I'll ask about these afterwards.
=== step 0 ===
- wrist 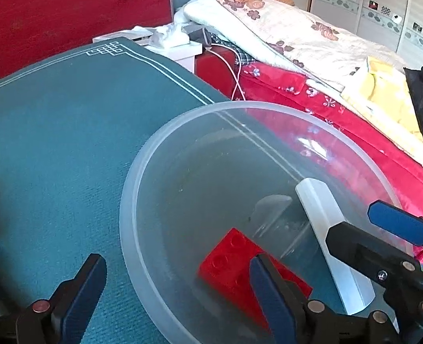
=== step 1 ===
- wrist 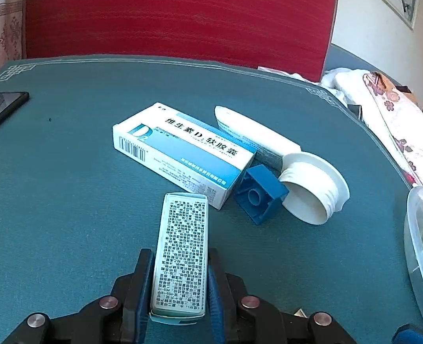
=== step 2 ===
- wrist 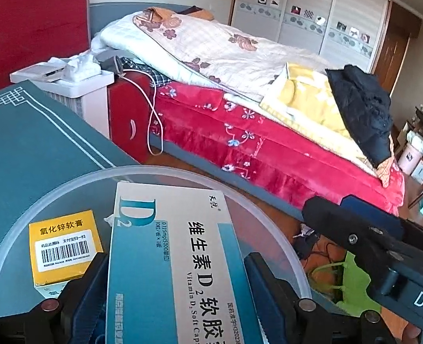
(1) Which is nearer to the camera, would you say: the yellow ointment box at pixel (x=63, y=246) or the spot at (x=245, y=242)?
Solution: The yellow ointment box at pixel (x=63, y=246)
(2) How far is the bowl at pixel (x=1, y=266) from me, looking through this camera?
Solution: 0.104 metres
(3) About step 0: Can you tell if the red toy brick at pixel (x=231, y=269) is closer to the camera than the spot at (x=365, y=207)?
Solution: Yes
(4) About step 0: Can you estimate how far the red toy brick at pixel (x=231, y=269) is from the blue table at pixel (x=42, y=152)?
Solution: 0.210 metres
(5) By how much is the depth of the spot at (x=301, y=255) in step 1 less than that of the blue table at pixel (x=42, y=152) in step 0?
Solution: 0.035 metres
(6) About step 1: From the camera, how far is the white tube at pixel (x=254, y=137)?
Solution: 0.196 metres
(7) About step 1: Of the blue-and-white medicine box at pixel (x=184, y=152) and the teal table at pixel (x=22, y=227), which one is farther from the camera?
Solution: The blue-and-white medicine box
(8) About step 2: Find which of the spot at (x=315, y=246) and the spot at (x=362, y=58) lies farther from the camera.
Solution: The spot at (x=362, y=58)
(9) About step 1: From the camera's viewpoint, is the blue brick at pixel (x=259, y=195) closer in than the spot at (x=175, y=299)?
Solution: No
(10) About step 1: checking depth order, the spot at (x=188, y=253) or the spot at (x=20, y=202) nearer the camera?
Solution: The spot at (x=188, y=253)
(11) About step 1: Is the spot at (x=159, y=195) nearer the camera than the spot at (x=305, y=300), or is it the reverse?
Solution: The spot at (x=305, y=300)
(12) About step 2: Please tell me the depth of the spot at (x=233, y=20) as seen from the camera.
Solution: 3.386 metres
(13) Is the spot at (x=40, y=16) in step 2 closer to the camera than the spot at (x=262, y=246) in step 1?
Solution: No
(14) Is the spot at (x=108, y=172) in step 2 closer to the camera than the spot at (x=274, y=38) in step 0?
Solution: Yes
